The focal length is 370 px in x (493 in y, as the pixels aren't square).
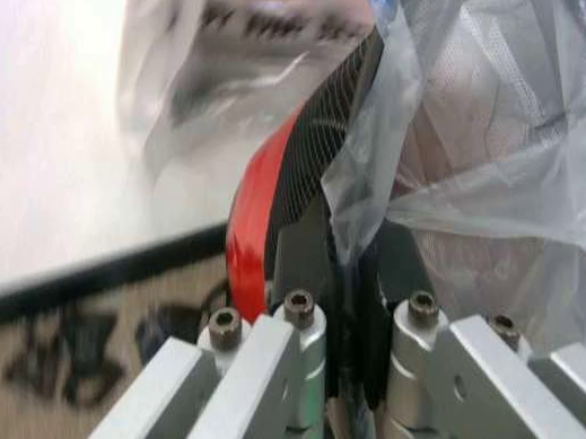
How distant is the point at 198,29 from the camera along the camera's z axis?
1.240 feet

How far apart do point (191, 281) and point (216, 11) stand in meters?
0.29

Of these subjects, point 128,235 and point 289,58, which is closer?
point 289,58

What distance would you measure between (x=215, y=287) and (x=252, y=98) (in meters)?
0.23

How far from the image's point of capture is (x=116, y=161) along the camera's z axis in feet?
1.40

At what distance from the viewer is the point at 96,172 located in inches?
16.53

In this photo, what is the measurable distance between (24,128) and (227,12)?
0.704 ft

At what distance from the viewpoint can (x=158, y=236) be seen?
51.1 centimetres

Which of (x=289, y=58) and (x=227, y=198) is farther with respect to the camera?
(x=227, y=198)

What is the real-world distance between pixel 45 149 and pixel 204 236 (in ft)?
0.70

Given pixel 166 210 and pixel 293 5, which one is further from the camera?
pixel 166 210

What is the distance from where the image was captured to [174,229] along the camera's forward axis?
1.701ft

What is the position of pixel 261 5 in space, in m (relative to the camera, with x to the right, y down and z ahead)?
(-0.032, -0.166, 0.377)

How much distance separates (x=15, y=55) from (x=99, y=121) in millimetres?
83

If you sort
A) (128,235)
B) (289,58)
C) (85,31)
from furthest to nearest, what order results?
(128,235)
(289,58)
(85,31)

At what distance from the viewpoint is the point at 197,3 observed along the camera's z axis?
36.6 cm

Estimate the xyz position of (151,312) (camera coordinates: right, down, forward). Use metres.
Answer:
(-0.194, 0.096, 0.512)

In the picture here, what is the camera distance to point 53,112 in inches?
14.40

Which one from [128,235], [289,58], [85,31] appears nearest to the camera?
[85,31]

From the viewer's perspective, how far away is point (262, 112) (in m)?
0.44

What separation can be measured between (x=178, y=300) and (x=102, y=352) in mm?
106

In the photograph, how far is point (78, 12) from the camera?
13.13 inches

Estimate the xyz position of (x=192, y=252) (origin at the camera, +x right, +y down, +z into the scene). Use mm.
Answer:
(-144, 36, 534)
